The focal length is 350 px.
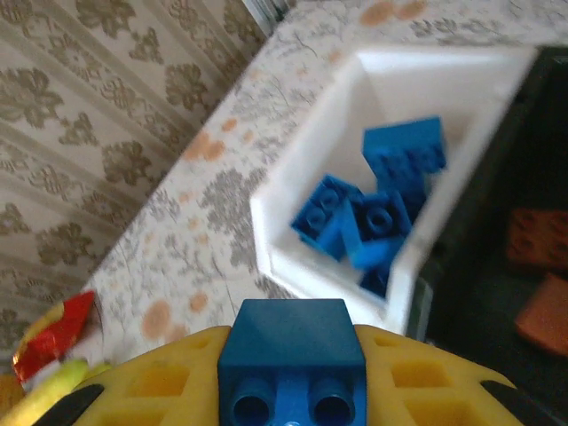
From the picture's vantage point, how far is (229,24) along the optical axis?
0.516m

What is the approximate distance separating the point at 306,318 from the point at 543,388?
6.40 inches

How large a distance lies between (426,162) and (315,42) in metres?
0.274

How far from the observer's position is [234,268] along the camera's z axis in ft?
1.061

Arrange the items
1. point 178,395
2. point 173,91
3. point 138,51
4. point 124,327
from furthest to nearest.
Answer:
point 173,91, point 138,51, point 124,327, point 178,395

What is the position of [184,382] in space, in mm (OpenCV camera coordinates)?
(-19, 32, 65)

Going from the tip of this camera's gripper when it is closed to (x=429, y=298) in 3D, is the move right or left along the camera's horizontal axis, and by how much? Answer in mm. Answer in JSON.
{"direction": "right", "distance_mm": 65}

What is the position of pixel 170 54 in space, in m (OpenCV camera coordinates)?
(-0.161, -0.219, 0.477)

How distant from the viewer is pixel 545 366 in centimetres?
17.7

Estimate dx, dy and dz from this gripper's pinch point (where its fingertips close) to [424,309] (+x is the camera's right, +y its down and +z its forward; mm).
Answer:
(64, 10, 69)

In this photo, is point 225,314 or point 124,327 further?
point 124,327

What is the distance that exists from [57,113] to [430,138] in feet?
1.399

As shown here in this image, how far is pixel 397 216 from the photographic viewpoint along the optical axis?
0.659ft

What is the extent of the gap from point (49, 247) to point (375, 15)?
0.505m

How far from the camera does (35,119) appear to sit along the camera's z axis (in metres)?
0.402

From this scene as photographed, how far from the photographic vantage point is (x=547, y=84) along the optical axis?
0.175m

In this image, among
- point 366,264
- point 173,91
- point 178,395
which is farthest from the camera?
point 173,91

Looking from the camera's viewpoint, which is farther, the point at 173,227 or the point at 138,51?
the point at 138,51

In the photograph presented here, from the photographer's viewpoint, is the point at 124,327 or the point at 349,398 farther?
the point at 124,327

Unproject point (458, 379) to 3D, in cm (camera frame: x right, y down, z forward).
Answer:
(3.3, 3.2, 6.6)

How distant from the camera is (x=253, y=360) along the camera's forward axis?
7.1cm

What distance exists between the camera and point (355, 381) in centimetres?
6.9

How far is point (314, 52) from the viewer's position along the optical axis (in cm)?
41.1

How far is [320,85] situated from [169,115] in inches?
9.70

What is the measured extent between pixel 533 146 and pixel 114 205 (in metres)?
0.498

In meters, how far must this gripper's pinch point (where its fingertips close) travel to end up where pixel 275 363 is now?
0.024

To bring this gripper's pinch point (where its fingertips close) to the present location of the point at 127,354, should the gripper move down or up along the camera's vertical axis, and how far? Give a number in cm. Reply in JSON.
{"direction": "down", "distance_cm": 10.6}
